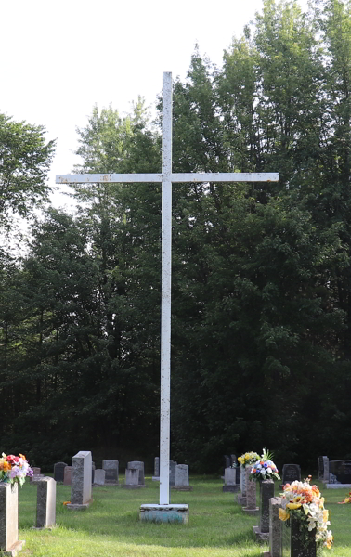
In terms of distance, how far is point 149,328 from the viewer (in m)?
23.6

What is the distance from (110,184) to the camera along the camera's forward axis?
2891 cm

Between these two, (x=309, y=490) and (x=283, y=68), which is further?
(x=283, y=68)

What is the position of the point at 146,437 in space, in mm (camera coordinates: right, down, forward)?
(-1283, 6987, 27922)

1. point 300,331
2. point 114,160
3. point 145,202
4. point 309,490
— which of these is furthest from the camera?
point 114,160

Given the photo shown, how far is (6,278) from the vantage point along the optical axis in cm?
2734

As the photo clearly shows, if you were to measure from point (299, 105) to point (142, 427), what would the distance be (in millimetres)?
15093

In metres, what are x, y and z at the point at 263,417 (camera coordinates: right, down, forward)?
(2.84, 4.50, 20.62)

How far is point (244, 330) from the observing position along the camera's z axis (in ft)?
65.9

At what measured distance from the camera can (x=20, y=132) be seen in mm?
27828

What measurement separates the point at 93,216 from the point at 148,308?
7.27 m

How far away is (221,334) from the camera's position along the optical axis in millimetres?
19906

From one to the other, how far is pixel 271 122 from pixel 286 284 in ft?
21.5

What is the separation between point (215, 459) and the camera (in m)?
20.7

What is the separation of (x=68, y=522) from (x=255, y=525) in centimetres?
253

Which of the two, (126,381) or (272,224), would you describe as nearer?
(272,224)

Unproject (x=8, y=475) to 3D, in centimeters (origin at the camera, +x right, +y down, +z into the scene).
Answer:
(-194, 229, 739)

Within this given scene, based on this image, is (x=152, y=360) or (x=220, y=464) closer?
(x=220, y=464)

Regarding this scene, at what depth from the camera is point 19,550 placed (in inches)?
261

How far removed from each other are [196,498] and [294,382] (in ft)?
34.9

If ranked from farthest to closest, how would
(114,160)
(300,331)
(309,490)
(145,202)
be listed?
1. (114,160)
2. (145,202)
3. (300,331)
4. (309,490)

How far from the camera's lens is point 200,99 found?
23000 millimetres

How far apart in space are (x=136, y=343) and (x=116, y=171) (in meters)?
7.78
